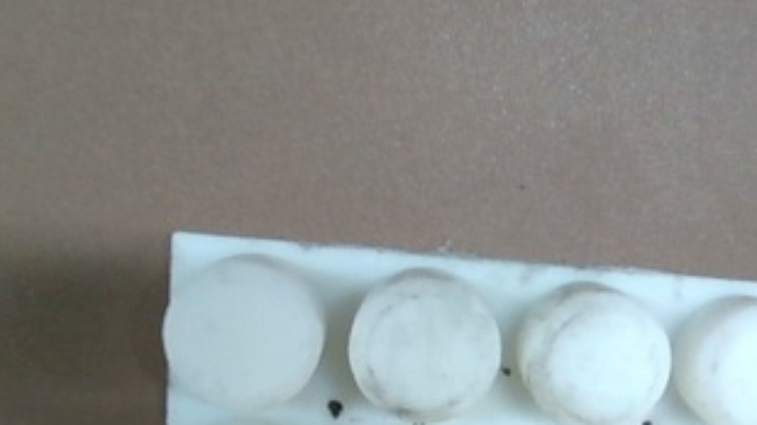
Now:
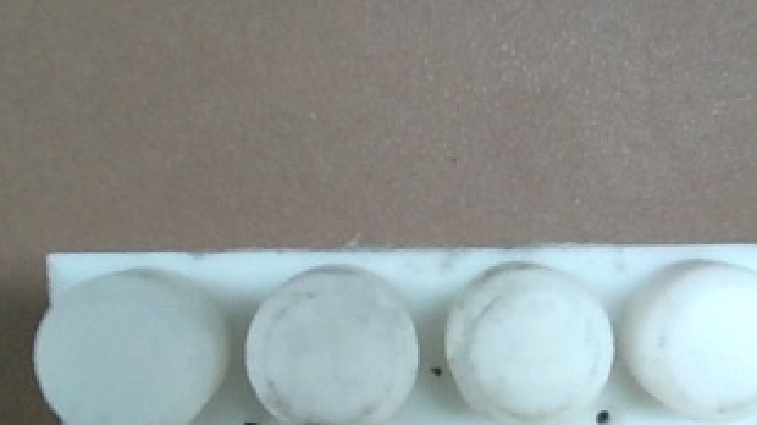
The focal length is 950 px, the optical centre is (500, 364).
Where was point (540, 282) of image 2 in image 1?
[614, 304]
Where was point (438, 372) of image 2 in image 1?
[507, 372]
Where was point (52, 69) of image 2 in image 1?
[167, 96]
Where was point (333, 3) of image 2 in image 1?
[420, 43]
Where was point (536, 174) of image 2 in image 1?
[594, 201]
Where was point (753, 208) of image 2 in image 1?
out of view
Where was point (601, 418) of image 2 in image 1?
out of view
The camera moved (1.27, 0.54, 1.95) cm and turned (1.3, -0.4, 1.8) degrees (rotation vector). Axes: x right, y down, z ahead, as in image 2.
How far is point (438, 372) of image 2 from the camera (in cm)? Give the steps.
Same point in image 1: (507, 372)
Lens distortion: small
With the camera's turn undone = (507, 372) rotated by (-1.3, 0.4, -1.8) degrees = (514, 393)
Disparity in x = 514 - 438 = 76 px
Pixels from centre = 514 - 500 = 14 px
Depth = (focal length * move right - pixels from centre * move ahead) / disparity = (950 * 1.27 - 14 * 1.95) / 76 = (1206.5 - 27.3) / 76 = 1179.2 / 76 = 15.5 cm
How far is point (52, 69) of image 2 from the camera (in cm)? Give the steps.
Same point in image 1: (167, 96)
Lens distortion: small
With the camera's turn undone = (167, 96) rotated by (-1.3, 0.4, -1.8) degrees = (169, 130)
Disparity in x = 169 - 52 = 117 px
Pixels from centre = 169 - 500 = -331 px
Depth = (focal length * move right - pixels from centre * move ahead) / disparity = (950 * 1.27 - (-331) * 1.95) / 117 = (1206.5 - (-645.45)) / 117 = 1851.95 / 117 = 15.8 cm
